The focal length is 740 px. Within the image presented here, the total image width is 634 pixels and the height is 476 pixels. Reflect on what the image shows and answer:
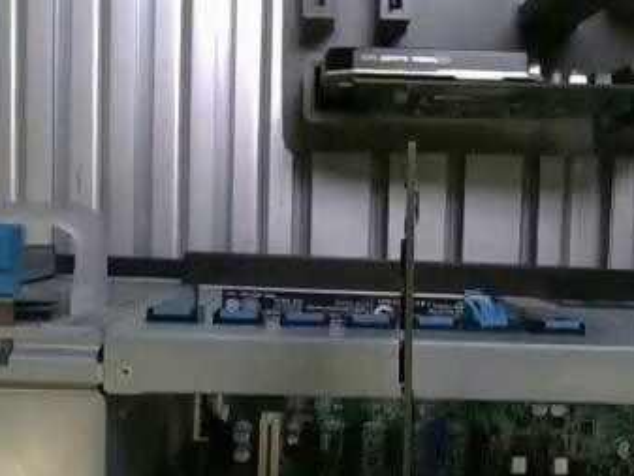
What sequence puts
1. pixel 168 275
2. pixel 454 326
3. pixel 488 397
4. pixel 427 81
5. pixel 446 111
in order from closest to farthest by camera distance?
1. pixel 488 397
2. pixel 454 326
3. pixel 427 81
4. pixel 446 111
5. pixel 168 275

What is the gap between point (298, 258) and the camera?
36.2cm

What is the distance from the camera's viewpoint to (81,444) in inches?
8.23

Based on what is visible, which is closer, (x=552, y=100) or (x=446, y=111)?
(x=552, y=100)

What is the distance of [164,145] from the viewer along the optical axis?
0.373m

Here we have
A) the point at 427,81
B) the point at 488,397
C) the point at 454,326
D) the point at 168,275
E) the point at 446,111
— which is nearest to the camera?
the point at 488,397

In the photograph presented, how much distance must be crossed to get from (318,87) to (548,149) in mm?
127

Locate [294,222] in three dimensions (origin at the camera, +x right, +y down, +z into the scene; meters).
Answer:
(-0.011, -0.007, 0.376)

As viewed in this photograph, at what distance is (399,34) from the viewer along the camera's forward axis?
1.205 feet

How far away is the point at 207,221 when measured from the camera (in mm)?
374

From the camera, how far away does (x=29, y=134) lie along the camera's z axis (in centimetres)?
36.9

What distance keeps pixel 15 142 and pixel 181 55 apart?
91 millimetres

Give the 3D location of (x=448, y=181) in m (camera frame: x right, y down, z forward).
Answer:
(0.068, -0.029, 0.380)

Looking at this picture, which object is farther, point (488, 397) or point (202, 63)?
point (202, 63)

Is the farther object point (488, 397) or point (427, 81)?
point (427, 81)

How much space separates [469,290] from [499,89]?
0.104 metres

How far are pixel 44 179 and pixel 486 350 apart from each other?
0.820ft

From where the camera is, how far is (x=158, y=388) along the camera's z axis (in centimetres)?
20.6

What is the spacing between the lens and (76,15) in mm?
370

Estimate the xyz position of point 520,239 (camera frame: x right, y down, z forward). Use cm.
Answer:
(10.6, 0.1, 38.2)

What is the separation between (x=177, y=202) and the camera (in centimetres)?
37.3

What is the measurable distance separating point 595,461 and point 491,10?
0.766 feet
